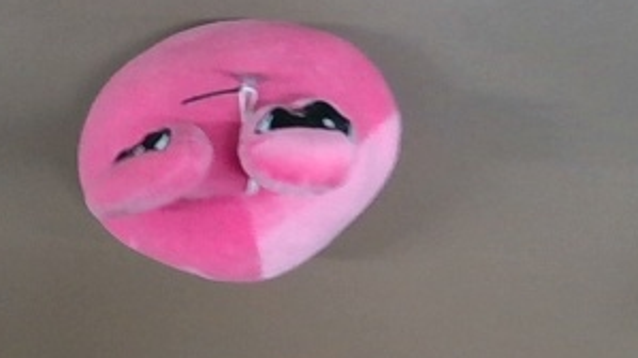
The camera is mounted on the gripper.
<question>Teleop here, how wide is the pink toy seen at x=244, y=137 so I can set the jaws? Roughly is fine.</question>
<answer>Approx. 17 centimeters</answer>
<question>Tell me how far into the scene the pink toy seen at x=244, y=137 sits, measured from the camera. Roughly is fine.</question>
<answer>Approx. 38 centimeters</answer>
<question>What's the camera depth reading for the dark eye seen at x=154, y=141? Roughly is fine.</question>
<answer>Approx. 40 centimeters</answer>
